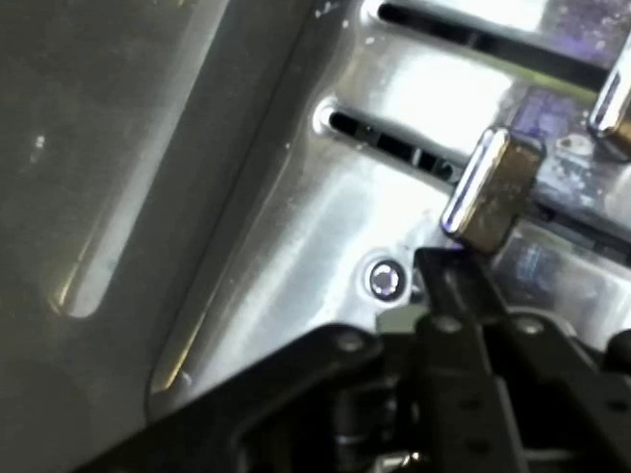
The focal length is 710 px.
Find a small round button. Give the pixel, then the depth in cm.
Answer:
[385, 280], 18.5 cm

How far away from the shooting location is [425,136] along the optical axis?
18.1 cm

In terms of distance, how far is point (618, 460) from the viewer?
0.086 meters

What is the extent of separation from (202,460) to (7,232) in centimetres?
15.4

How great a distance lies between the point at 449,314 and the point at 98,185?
0.469 feet

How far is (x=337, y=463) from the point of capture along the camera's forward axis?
0.407 ft

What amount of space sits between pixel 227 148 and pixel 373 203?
0.069m

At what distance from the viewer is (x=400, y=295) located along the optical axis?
0.598ft

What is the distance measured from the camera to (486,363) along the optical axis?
0.113 m

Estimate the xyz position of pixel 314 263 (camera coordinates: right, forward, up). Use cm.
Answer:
(0.0, 19.9, -0.8)

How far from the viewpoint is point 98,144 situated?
0.226 m

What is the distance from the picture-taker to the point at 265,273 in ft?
0.686

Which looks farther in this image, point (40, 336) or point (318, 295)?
point (40, 336)

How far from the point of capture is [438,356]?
11.6 centimetres

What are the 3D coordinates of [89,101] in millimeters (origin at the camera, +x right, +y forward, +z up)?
(-70, 219, 42)

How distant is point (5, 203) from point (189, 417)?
0.143 m

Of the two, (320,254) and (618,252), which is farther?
(320,254)

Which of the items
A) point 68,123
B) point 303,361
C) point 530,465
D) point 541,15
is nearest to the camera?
point 530,465
